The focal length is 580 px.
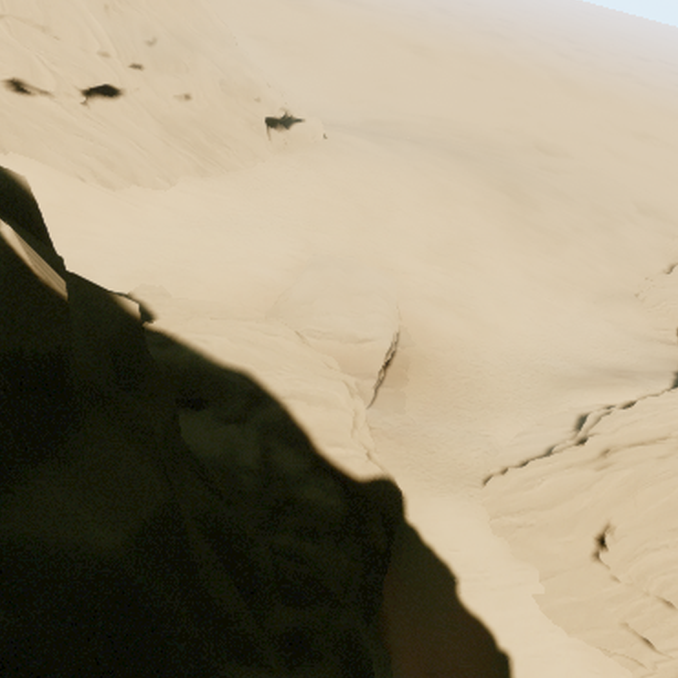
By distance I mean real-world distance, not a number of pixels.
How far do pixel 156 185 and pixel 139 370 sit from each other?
4497 cm

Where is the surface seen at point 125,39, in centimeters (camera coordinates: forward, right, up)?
(4944, -1538, 2172)

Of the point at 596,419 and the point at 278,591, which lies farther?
the point at 596,419

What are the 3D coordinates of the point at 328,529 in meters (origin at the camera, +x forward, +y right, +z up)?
(20.88, -0.36, -7.01)

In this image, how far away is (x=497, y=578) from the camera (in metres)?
29.3

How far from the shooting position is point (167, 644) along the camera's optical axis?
4.12m

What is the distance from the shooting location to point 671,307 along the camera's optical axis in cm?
5400

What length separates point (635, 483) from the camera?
90.3 feet

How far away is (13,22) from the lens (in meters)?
45.2

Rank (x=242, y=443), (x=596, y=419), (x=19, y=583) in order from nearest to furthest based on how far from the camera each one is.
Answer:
(x=19, y=583) < (x=242, y=443) < (x=596, y=419)

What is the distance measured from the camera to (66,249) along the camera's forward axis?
145 ft

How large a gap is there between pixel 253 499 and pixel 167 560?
16.4m

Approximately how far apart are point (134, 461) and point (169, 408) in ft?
6.54

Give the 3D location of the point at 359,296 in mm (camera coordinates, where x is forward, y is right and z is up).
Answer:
(39576, 1526, 2570)

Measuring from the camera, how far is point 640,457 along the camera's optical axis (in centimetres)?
2850

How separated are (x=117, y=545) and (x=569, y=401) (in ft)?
133

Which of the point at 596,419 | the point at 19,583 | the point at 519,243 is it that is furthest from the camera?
the point at 519,243

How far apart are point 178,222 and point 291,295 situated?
12.8 meters

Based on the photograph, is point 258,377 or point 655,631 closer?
point 258,377

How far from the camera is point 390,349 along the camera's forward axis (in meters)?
39.2

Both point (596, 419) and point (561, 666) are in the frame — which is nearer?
point (561, 666)

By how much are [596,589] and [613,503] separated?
177 inches

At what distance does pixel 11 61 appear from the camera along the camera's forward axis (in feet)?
148
